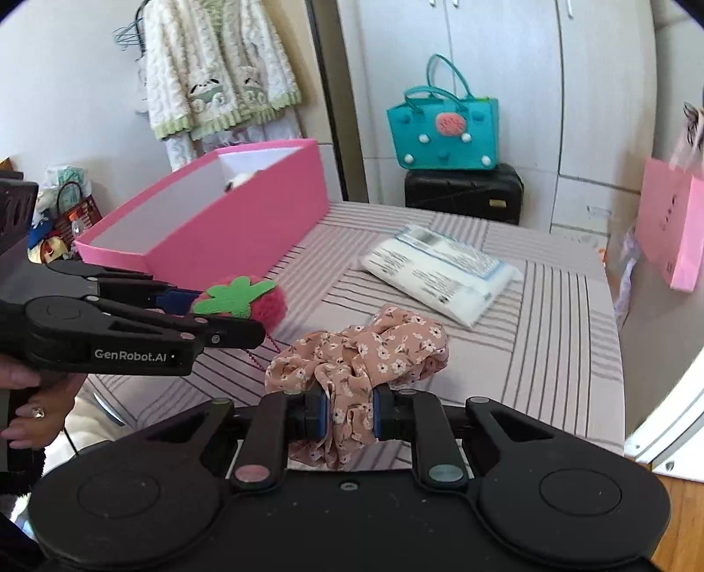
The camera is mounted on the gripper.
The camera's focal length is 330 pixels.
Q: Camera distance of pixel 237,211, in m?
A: 0.285 m
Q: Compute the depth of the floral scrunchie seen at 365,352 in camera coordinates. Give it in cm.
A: 13.9 cm
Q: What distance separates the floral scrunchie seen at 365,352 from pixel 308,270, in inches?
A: 8.6 in
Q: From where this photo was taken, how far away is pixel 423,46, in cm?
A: 74.0 cm
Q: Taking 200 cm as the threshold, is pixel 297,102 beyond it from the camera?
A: no
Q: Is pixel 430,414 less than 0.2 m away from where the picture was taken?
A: yes
